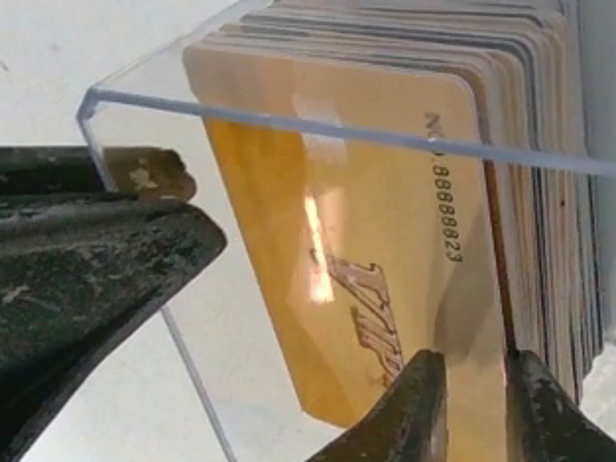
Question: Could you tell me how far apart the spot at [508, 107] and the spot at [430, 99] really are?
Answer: 1.3 cm

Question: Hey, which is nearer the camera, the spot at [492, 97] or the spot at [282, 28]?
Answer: The spot at [492, 97]

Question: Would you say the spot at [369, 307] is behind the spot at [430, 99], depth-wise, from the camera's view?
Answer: Yes

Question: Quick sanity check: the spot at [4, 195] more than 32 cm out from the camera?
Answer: No

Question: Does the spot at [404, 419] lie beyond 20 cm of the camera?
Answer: No

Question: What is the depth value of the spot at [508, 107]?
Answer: 12.2 cm

